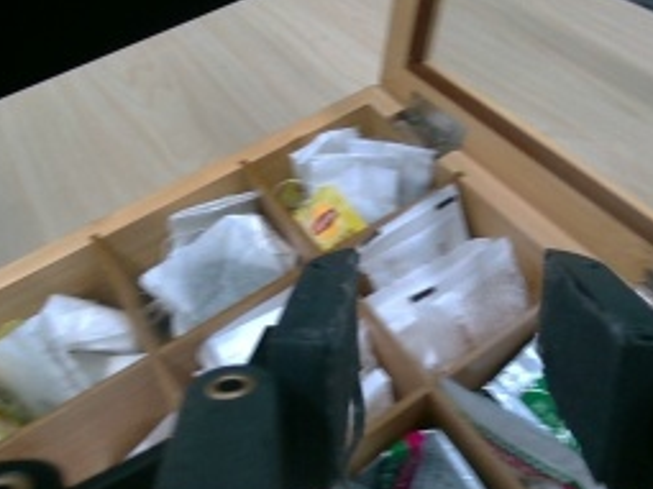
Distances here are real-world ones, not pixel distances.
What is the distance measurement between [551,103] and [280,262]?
23.5 centimetres

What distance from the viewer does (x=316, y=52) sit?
1.478ft

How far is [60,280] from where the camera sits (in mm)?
248

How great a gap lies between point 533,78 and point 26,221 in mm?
352

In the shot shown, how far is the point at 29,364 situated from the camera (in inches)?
8.30

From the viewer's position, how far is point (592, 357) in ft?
0.225

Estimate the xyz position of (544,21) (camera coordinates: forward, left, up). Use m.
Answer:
(0.429, -0.175, 0.179)

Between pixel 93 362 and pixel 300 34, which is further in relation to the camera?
pixel 300 34

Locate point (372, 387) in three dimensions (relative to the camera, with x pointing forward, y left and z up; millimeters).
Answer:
(182, -16, -47)

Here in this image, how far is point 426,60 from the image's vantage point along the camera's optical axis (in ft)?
0.847

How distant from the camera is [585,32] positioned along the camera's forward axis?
1.352 feet

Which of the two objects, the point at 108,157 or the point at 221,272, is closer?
the point at 221,272

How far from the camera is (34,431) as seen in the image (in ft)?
0.639

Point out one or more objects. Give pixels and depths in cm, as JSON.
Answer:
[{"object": "compartment dividers", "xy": [423, 392], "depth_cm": 17.2}]

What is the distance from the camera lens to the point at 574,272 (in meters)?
0.077

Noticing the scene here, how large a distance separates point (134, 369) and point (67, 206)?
215 mm

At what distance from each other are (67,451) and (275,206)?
0.119 metres
